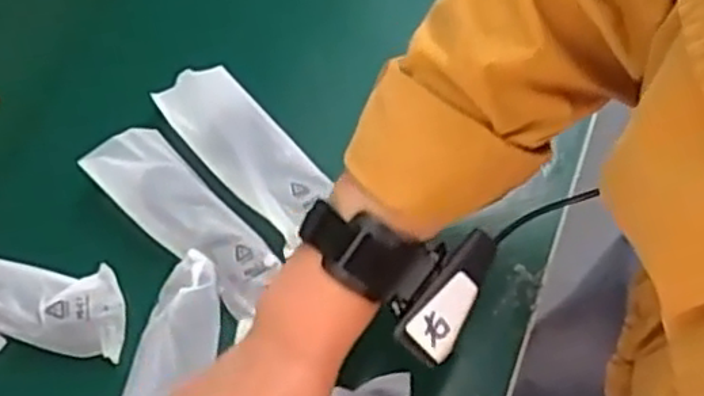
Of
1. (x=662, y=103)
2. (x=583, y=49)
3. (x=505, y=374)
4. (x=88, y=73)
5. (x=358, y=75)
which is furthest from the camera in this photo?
(x=358, y=75)

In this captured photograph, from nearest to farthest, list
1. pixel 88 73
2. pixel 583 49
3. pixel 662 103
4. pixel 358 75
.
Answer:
1. pixel 662 103
2. pixel 583 49
3. pixel 88 73
4. pixel 358 75

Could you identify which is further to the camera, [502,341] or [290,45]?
[290,45]

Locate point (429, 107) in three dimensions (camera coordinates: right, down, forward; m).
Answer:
(0.036, -0.041, 0.384)

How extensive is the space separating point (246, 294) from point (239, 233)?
40mm

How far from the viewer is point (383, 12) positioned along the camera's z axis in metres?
0.76

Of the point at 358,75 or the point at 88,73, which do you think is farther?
the point at 358,75

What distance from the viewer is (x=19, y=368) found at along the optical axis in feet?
1.70

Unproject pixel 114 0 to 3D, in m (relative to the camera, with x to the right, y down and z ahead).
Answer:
(-0.198, -0.165, 0.705)

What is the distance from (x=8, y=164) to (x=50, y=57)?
0.396 feet

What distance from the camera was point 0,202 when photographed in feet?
1.85

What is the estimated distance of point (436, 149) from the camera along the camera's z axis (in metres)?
0.38

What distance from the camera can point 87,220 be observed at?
0.56 m

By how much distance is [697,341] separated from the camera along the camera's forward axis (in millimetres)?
286

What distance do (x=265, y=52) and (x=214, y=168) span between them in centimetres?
23.1

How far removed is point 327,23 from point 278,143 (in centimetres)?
22.3

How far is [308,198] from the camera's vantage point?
0.55m

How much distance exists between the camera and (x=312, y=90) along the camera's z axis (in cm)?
78.6

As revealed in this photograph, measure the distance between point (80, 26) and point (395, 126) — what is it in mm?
406

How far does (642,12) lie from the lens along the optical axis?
317 millimetres

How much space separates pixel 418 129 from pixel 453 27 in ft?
0.16

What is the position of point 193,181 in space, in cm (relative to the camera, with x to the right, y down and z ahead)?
(-10.4, -1.1, 55.1)

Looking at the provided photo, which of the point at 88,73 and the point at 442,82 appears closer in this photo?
the point at 442,82
